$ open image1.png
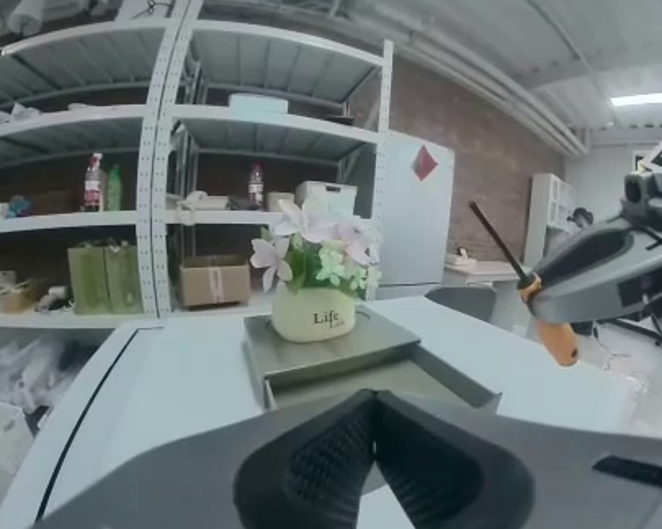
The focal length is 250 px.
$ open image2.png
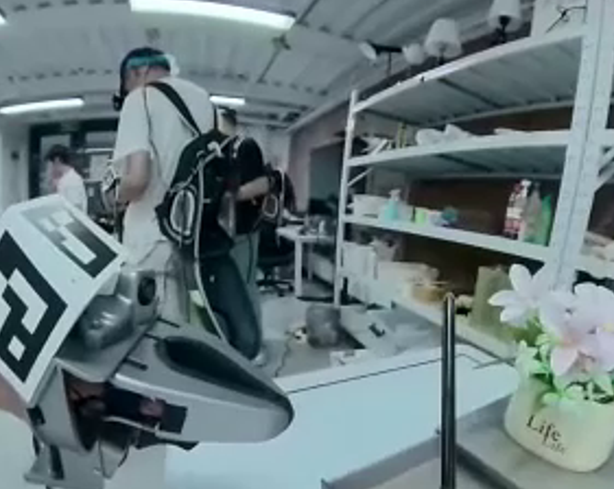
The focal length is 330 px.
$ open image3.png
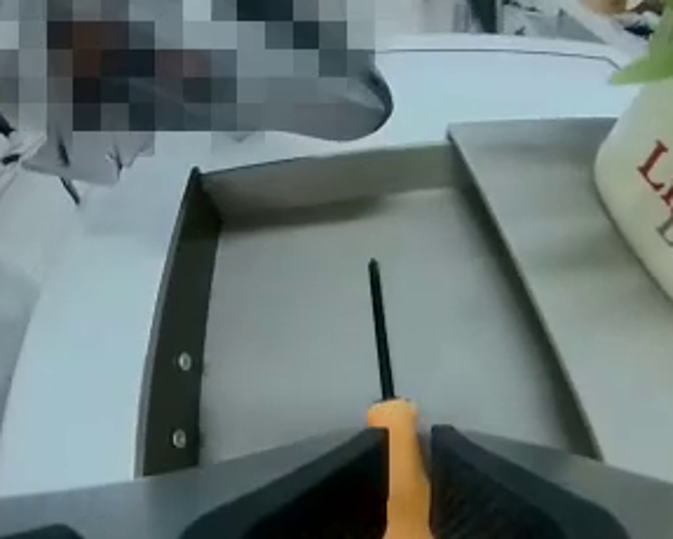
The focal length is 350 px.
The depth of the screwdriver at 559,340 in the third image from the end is 5.4 in.
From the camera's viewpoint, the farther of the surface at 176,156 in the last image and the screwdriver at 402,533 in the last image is the surface at 176,156 in the last image.
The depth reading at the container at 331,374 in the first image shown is 12.5 in.
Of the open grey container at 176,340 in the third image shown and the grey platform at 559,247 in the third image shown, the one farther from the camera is the open grey container.
